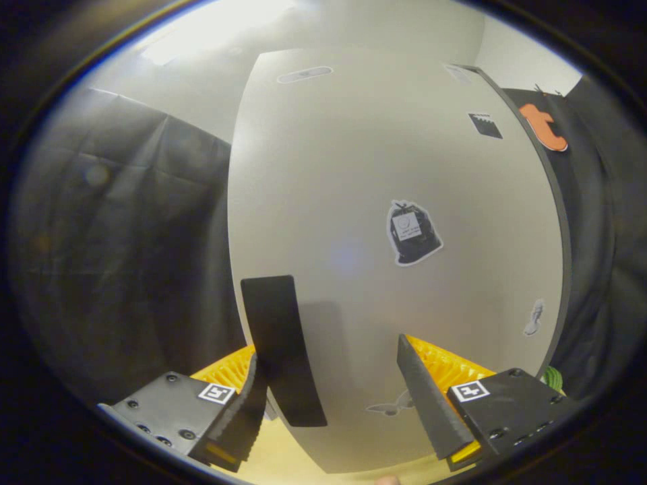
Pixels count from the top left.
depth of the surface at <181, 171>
Its depth is about 67 cm.

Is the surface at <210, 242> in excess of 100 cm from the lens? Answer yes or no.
no

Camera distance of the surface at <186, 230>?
It's about 67 cm away.

